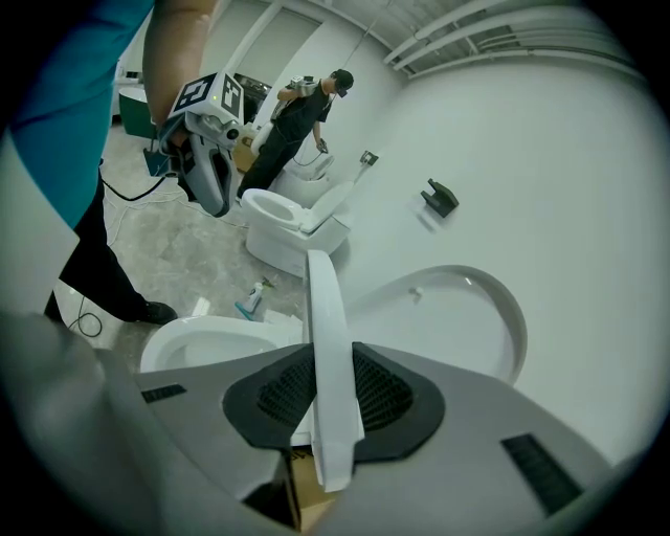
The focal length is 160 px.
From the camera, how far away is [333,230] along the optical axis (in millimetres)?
995

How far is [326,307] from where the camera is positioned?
0.11 meters

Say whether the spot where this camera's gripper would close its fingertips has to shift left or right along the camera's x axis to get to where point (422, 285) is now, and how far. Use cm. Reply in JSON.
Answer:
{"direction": "right", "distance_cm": 22.1}

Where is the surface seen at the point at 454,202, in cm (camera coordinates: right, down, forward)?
(51.6, -27.8, 56.5)

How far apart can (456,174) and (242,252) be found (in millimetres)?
1465

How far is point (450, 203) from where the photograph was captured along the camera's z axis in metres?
0.58

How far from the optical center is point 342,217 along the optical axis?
0.98m

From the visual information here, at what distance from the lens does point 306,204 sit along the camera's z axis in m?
1.90

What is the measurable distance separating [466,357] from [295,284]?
116.7cm

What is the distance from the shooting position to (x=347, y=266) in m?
1.18

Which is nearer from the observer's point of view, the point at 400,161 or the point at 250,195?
the point at 250,195

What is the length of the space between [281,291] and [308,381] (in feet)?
3.60

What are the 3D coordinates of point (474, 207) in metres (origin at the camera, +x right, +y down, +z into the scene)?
(0.570, -0.241, 0.504)

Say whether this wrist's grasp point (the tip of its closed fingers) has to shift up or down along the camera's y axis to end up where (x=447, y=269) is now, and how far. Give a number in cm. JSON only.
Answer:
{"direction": "up", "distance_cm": 4.5}

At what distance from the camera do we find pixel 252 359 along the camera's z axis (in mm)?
70

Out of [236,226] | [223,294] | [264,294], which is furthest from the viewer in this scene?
[236,226]

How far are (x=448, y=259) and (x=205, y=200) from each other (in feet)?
2.40

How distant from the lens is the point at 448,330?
283mm

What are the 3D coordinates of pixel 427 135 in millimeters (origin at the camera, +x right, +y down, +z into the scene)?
(660, -951, 850)

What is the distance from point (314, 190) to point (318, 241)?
1.11 metres

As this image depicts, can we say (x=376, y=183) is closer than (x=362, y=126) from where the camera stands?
Yes

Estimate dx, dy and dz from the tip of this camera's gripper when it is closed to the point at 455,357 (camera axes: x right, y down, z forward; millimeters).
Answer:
(249, 134, 141)

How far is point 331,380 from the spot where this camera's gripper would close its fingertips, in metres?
0.03

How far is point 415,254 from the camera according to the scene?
707mm

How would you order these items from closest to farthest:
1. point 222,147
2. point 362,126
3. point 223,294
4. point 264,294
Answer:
point 222,147
point 223,294
point 264,294
point 362,126

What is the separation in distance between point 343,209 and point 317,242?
0.28 m

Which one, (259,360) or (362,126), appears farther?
(362,126)
